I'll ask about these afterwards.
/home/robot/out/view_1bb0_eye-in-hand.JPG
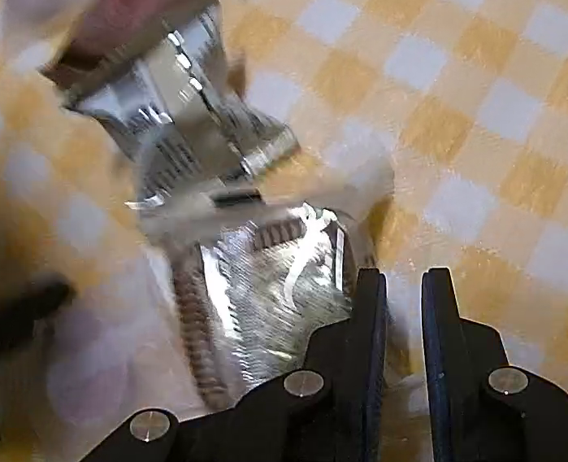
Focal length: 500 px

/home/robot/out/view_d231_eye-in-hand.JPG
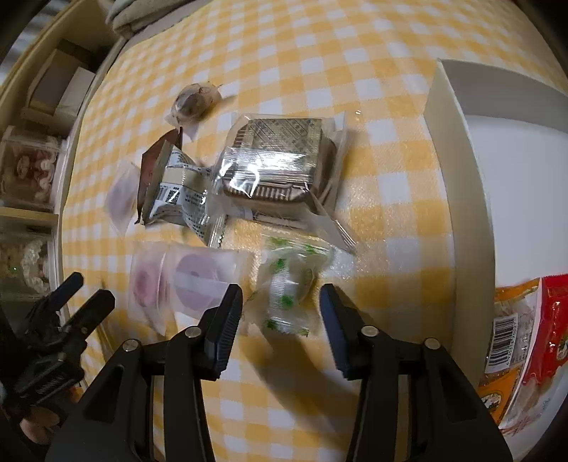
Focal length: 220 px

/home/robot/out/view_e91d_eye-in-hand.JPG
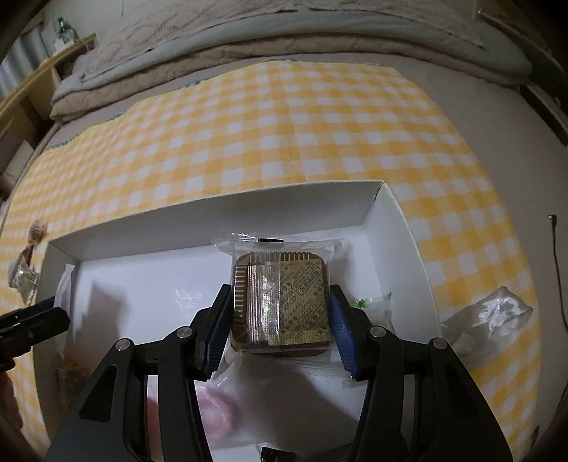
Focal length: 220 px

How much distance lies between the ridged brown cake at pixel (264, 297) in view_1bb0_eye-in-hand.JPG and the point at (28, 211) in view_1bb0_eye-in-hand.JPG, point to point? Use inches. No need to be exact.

5

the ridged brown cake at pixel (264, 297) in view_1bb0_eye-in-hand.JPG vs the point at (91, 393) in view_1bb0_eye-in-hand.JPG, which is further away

point at (91, 393) in view_1bb0_eye-in-hand.JPG

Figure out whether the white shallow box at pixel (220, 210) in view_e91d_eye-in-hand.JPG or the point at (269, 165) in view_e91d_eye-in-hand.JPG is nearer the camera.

white shallow box at pixel (220, 210) in view_e91d_eye-in-hand.JPG

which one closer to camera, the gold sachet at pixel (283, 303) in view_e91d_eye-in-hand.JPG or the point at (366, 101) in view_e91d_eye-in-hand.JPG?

gold sachet at pixel (283, 303) in view_e91d_eye-in-hand.JPG

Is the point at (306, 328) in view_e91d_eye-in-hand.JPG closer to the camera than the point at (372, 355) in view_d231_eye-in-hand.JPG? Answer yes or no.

No.

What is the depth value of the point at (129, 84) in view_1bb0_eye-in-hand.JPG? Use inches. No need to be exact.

6

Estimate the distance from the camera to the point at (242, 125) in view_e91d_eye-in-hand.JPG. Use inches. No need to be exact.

9

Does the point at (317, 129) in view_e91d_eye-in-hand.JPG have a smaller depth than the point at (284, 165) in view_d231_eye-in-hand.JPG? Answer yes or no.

No.

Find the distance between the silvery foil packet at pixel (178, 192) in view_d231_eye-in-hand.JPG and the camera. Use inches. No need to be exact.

5

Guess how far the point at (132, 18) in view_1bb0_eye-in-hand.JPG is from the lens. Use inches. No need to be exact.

7

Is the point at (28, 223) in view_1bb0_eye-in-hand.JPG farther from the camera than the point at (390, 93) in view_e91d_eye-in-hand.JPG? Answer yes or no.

No.

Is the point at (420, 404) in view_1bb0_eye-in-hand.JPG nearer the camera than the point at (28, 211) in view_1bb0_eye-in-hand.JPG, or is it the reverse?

point at (420, 404) in view_1bb0_eye-in-hand.JPG

